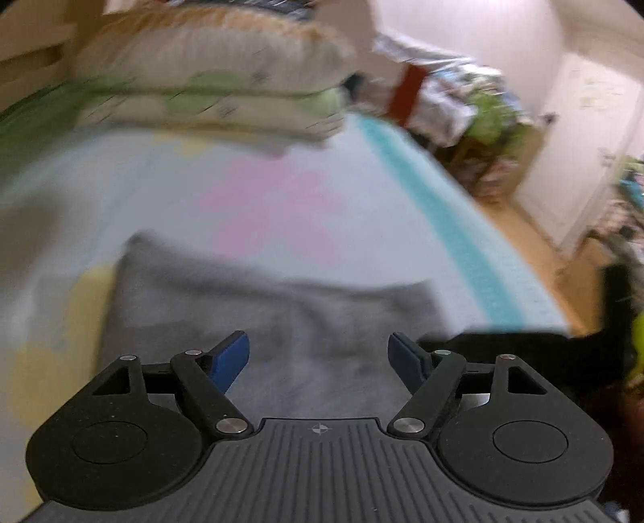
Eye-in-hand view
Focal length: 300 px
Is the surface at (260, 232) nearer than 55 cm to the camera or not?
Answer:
Yes
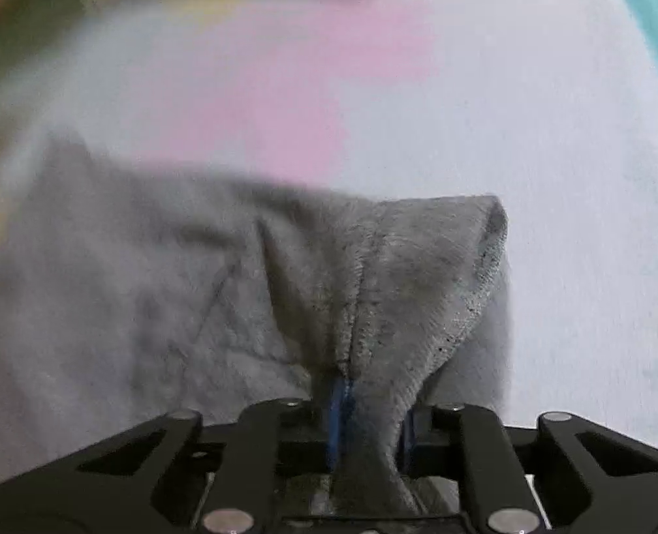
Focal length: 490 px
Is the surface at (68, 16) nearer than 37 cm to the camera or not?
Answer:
No
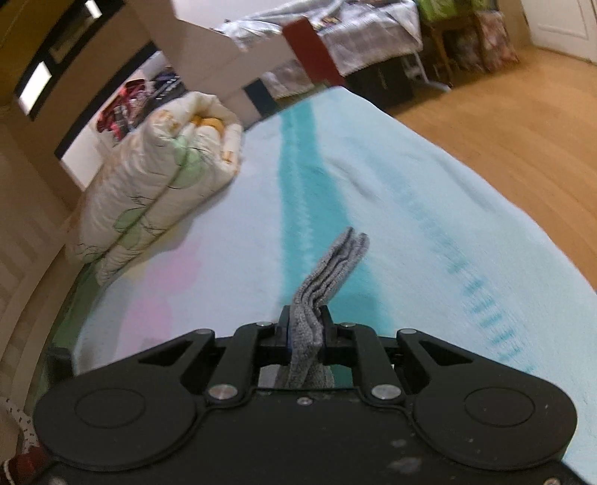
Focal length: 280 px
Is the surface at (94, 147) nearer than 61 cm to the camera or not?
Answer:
No
